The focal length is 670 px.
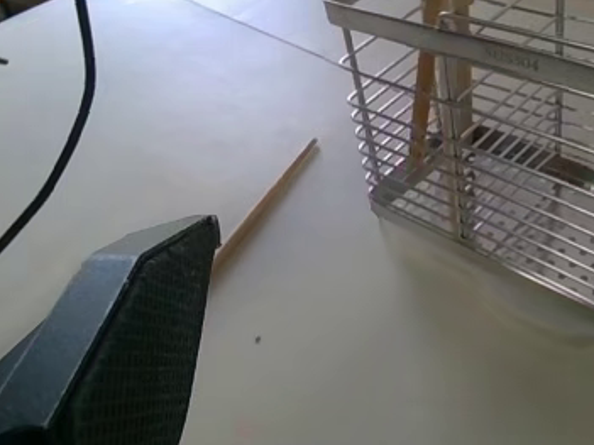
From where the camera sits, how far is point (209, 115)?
19.94 inches

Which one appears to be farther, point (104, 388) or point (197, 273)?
point (197, 273)

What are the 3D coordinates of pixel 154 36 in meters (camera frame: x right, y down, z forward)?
(-0.134, -0.176, 0.633)

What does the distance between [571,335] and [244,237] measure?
0.190m

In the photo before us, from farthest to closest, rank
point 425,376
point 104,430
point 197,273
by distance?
point 425,376 → point 197,273 → point 104,430

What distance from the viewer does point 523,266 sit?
325 mm

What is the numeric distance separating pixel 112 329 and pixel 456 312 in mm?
274

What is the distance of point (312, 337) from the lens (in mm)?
335

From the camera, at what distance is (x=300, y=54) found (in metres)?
0.551

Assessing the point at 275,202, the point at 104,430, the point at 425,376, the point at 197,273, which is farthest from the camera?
the point at 275,202

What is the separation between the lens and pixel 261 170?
1.454ft

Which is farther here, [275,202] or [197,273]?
[275,202]

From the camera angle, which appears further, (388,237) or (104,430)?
(388,237)

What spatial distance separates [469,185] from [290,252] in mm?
111

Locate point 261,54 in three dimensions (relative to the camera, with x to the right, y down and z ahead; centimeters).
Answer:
(-3.0, -14.2, 56.5)

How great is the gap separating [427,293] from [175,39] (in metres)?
0.391

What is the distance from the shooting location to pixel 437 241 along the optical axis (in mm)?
357

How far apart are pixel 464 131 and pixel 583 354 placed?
0.113 meters

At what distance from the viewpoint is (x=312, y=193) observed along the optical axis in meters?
0.415

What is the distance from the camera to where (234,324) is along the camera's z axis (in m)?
0.352

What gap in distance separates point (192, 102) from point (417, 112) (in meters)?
0.248

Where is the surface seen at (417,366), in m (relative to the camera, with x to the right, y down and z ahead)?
(0.056, 0.066, 0.308)

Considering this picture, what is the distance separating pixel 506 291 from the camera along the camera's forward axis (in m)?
0.326
